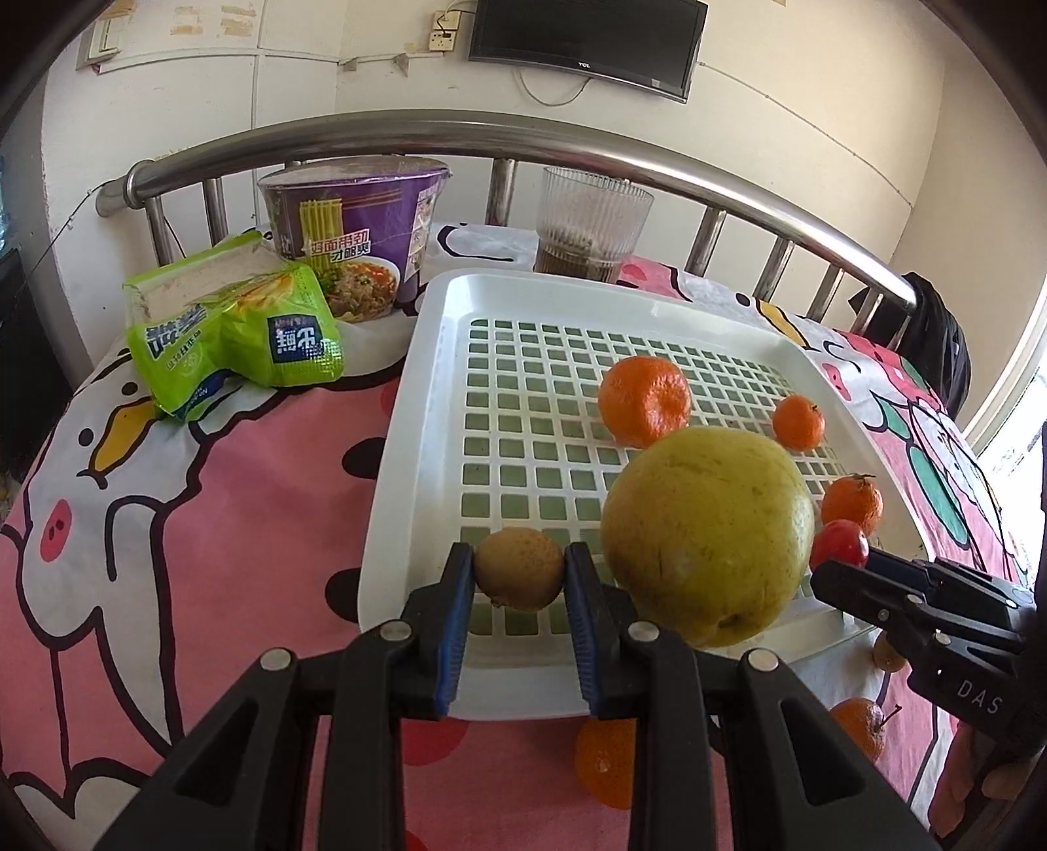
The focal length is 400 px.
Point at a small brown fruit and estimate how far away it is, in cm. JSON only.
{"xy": [517, 565], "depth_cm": 10.9}
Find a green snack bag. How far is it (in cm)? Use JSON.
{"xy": [267, 329], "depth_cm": 16.5}
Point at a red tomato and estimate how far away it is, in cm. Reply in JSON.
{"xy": [841, 539], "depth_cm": 13.8}
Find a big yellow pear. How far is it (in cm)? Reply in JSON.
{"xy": [707, 527], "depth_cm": 9.1}
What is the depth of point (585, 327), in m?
0.268
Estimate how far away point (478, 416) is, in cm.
19.3
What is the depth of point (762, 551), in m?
0.085
